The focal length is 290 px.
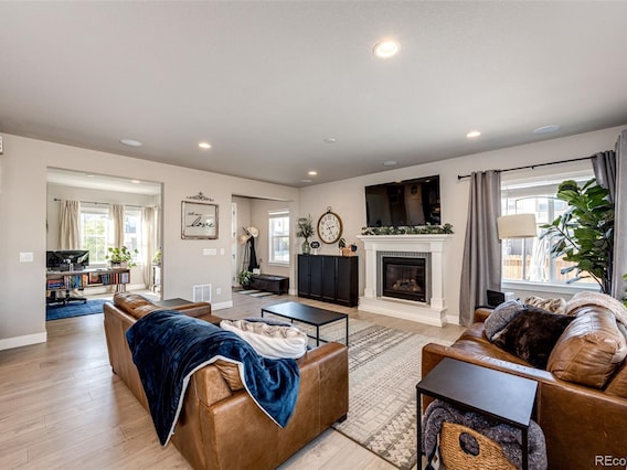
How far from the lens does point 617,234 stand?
2917 mm

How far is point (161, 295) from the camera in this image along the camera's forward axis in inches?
193

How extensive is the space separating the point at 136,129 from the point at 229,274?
318 centimetres

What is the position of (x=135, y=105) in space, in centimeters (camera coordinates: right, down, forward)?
(-168, -123, 274)

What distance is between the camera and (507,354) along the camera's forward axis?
2.32 m

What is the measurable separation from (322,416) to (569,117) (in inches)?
149

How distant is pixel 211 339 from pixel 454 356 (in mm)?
1490

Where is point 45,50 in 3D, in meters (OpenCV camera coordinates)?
(-1.79, -1.23, 1.94)

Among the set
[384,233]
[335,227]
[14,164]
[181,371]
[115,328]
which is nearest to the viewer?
[181,371]

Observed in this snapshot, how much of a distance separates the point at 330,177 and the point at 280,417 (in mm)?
4996

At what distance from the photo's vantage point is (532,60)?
6.79 feet

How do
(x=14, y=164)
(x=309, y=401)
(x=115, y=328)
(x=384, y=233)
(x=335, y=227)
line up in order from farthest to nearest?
(x=335, y=227) > (x=384, y=233) > (x=14, y=164) > (x=115, y=328) > (x=309, y=401)

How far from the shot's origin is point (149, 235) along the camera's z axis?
26.2 feet

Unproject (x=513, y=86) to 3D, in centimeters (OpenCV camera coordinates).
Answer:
(168, -125, 244)

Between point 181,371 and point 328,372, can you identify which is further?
point 328,372

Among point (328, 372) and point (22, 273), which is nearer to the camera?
point (328, 372)

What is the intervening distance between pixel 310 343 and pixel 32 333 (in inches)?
141

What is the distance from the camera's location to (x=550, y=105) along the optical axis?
2792mm

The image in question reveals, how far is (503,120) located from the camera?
316cm

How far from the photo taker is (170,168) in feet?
16.4

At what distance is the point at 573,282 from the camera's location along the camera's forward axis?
12.5 feet

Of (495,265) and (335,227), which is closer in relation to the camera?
(495,265)

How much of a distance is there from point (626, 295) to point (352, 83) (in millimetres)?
3325
